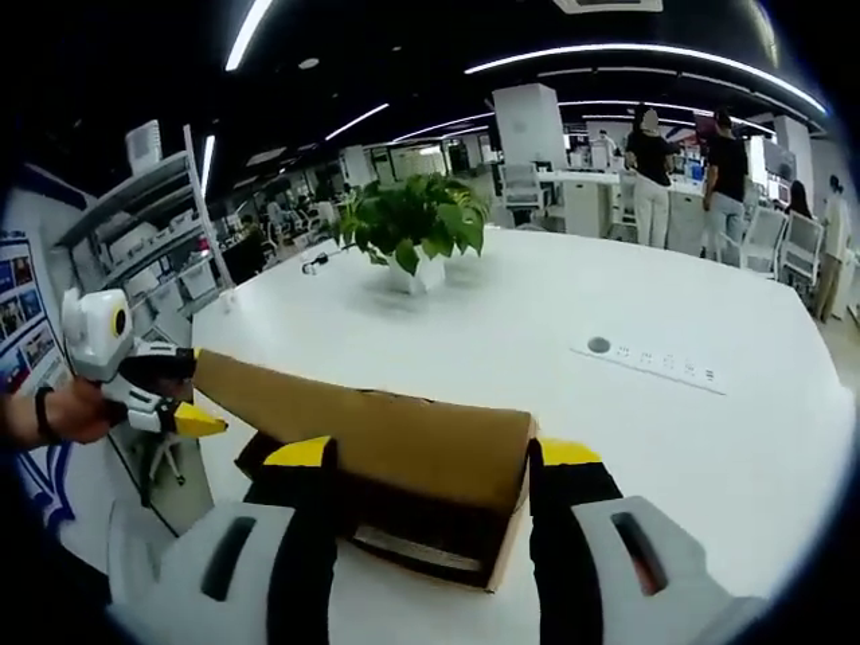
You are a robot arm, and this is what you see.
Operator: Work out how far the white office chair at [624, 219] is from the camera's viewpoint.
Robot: 2.196 m
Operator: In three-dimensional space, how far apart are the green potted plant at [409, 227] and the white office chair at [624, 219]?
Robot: 2.639 m
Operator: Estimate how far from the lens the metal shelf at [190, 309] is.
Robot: 1.530 m
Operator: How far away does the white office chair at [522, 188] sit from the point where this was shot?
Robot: 2.883 m
